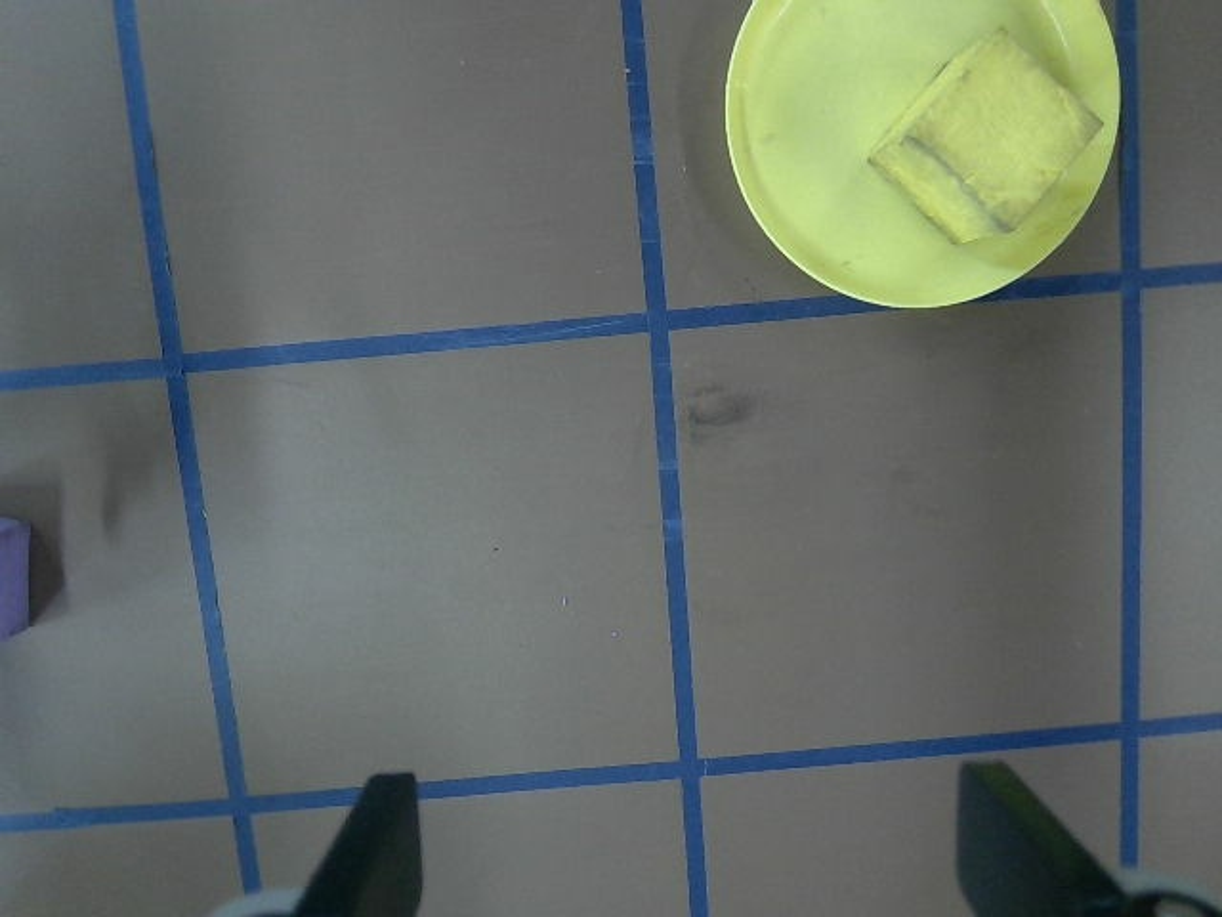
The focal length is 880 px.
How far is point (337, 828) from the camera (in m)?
0.475
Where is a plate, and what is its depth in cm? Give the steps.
Pixel: (821, 170)
Edges: (730, 154), (1112, 154)
Span in the image = 1112 - 730 = 382 px
Actual span ≈ 17.7 cm
Distance = focal length · actual span / span in the image = 880 · 17.7 / 382 = 40.8 cm
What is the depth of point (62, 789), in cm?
47.0
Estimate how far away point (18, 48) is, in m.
0.416
